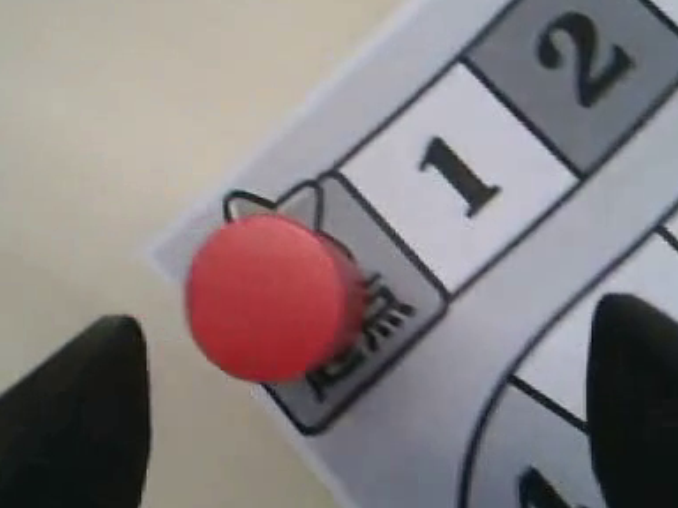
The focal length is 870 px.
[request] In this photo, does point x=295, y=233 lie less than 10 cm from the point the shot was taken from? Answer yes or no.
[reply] no
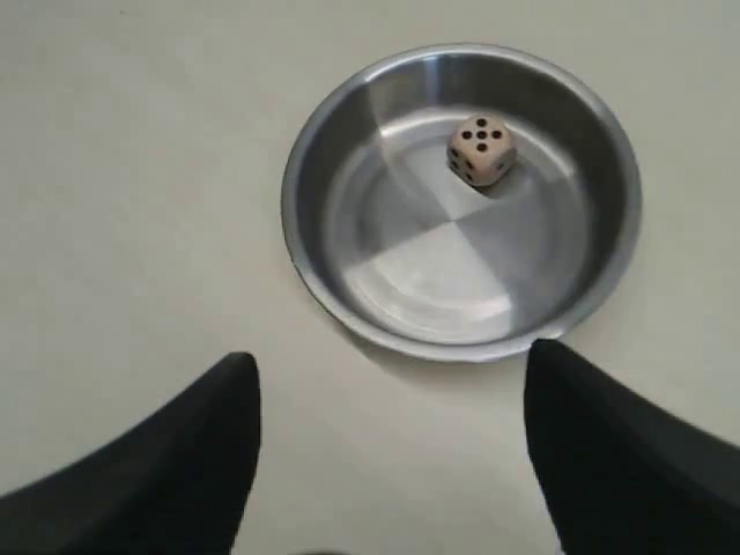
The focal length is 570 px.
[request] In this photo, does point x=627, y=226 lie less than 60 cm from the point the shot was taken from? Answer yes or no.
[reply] yes
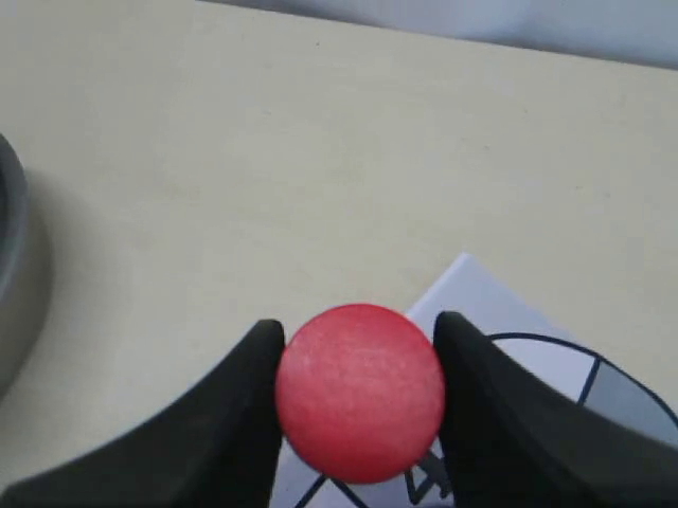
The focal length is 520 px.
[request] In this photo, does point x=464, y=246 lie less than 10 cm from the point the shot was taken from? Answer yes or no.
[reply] no
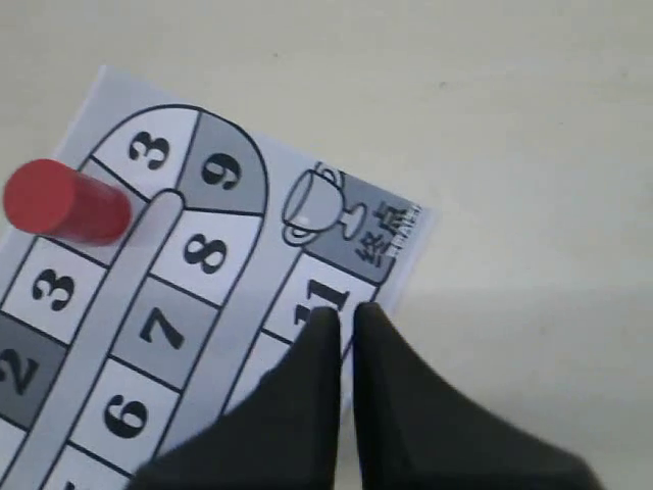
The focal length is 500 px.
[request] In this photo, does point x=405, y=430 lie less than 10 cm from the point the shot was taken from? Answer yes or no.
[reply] yes
